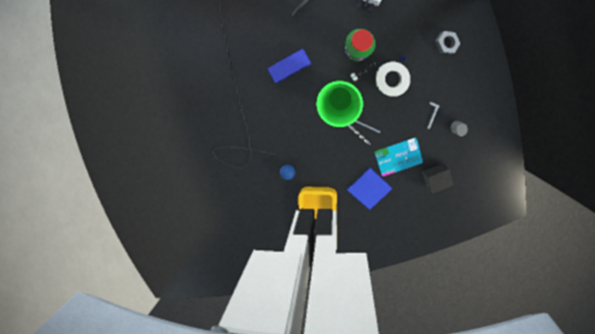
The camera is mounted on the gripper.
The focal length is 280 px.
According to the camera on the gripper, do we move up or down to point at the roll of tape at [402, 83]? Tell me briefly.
Up in the wrist-cam view.
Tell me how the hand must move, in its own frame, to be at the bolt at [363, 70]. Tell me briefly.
The move is 0.060 meters to the right, 0.094 meters up and 0.387 meters forward.
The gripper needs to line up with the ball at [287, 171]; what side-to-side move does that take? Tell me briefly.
Close to 0.081 meters to the left.
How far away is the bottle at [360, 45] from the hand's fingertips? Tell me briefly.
About 0.303 meters from the bottle at [360, 45].
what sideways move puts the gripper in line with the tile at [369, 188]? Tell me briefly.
I'd say 0.078 meters to the right.
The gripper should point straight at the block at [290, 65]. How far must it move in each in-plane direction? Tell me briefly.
That's 0.072 meters to the left and 0.103 meters up.
